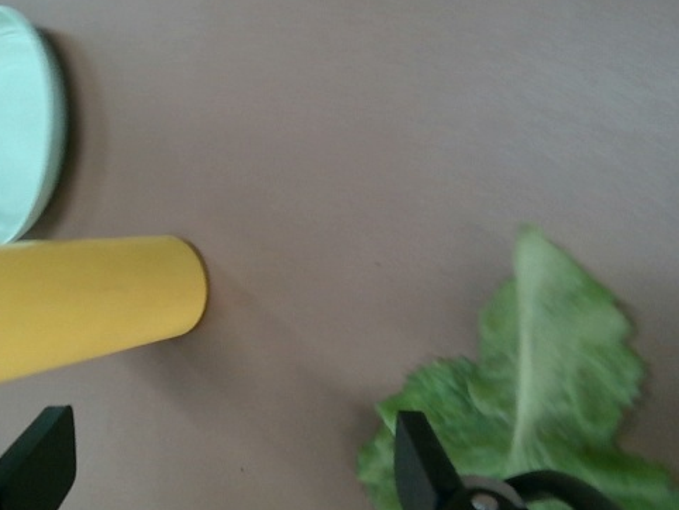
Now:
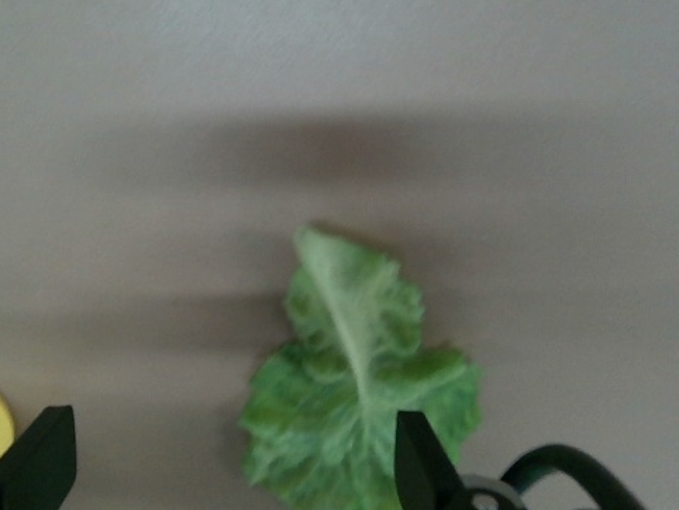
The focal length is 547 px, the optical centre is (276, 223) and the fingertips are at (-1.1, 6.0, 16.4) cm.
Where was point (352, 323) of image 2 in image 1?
[539, 355]
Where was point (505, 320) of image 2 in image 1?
out of view
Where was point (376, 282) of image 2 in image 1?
[590, 325]
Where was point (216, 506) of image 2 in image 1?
[318, 482]
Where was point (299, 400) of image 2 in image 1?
[446, 420]
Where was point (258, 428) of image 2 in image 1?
[391, 422]
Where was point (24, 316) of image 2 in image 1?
[254, 221]
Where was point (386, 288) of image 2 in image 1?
[600, 341]
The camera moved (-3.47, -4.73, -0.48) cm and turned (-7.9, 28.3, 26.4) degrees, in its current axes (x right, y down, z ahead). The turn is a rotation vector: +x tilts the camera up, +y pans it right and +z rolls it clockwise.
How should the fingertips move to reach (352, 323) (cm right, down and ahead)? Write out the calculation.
Same point in image 1: (539, 355)
Lens distortion: small
Without the rotation = (539, 355) rotated by (7.9, -28.3, -26.4) degrees = (268, 212)
Shift in y = 212 - 323 = -111 px
Pixels from centre = 212 - 223 = -11 px
Depth = (focal length * move down - pixels from centre * move ahead) / shift = (547 * (-4.73) - (-11) * (-0.48)) / (-111) = (-2587.31 - 5.28) / (-111) = -2592.59 / (-111) = 23.4 cm
Right of the camera = (x - centre x) * depth / focal length = (352 - 276) * 23.4 / 547 = 3.3 cm
Down from the camera = (y - centre y) * depth / focal length = (323 - 223) * 23.4 / 547 = 4.3 cm
Offset = (right, down, depth) - fingertips = (3.3, 4.3, 23.4) - (-1.1, 6.0, 16.4) = (4.4, -1.7, 7.0) cm
Between the fingers? no
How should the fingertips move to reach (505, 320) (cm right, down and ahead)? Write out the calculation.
Same point in image 1: out of view, so can't triangulate
Depth by eye: about 25.5 cm
Right of the camera = (x - centre x) * depth / focal length = (505 - 276) * 25.5 / 547 = 10.7 cm
Down from the camera = (y - centre y) * depth / focal length = (320 - 223) * 25.5 / 547 = 4.5 cm
Offset = (right, down, depth) - fingertips = (10.7, 4.5, 25.5) - (-1.1, 6.0, 16.4) = (11.8, -1.5, 9.1) cm
Between the fingers? no
